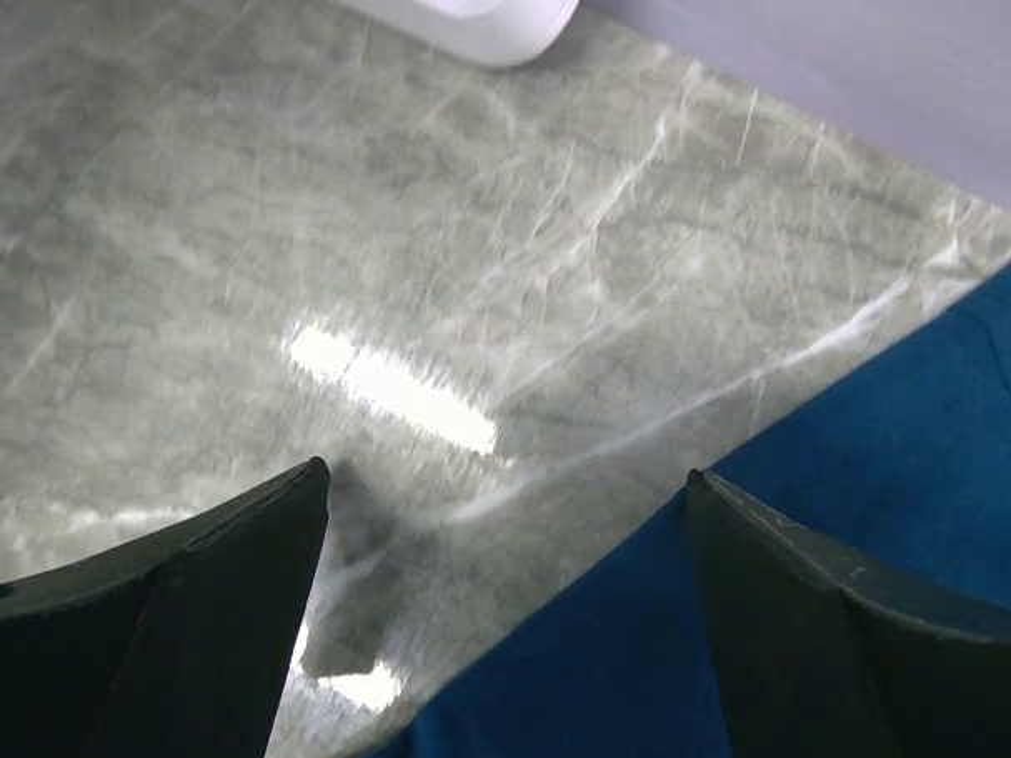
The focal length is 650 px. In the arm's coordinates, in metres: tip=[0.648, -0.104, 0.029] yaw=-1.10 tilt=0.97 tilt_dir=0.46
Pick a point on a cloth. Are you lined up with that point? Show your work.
Cloth: pixel (926, 462)
Spot straight below the gripper: (505, 480)
Offset right in the picture: about 0.099 m
Offset up in the picture: about 0.006 m
Picture right, in the arm's axes = (cos(yaw), sin(yaw)) = (cos(-1.10), sin(-1.10)) = (0.454, -0.891)
Picture up, in the arm's axes = (-sin(yaw), cos(yaw)) = (0.891, 0.454)
Move = offset right * picture right + offset up * picture up = 0.099 * (0.454, -0.891) + 0.006 * (0.891, 0.454) = (0.050, -0.085) m
Target = tip + move = (0.648, -0.104) + (0.050, -0.085) = (0.698, -0.189) m
Length of the move = sqrt(0.050^2 + (-0.085)^2) = 0.099 m
Lined up (within 0.02 m)? 0.099 >= 0.02, so no
